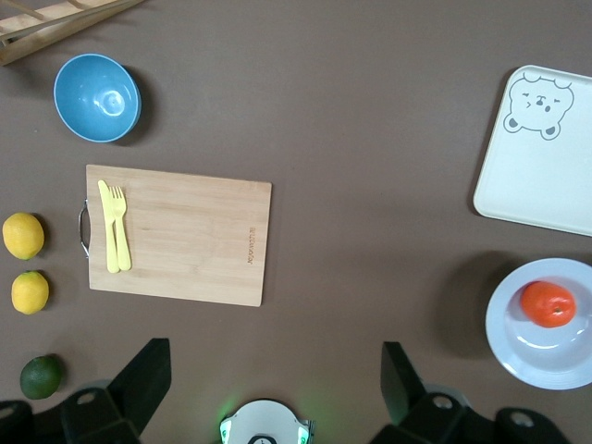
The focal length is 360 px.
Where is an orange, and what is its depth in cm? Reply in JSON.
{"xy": [548, 303], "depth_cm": 63.5}
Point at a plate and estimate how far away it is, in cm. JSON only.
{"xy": [547, 356], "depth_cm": 72.0}
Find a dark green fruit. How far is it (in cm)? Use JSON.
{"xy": [41, 376], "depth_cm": 68.3}
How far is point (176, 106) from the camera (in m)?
0.622
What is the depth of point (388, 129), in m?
0.633
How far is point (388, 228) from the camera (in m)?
0.673
